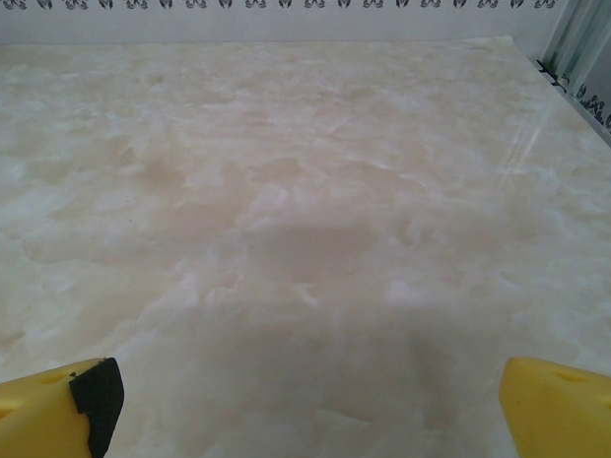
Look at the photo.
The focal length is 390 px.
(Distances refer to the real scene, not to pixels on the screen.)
- the spot at (163, 234) to the spot at (244, 102) dist: 6.1 inches
- the spot at (275, 334) depth (from camera): 7.4 inches
- range to the spot at (558, 342): 7.3 inches
- the spot at (244, 102) z-depth: 13.1 inches
- the spot at (592, 265) range from camera: 8.5 inches
- which nearer the spot at (486, 16) or the spot at (544, 322): The spot at (544, 322)
- sensor-to-spot at (163, 234) distance: 9.1 inches
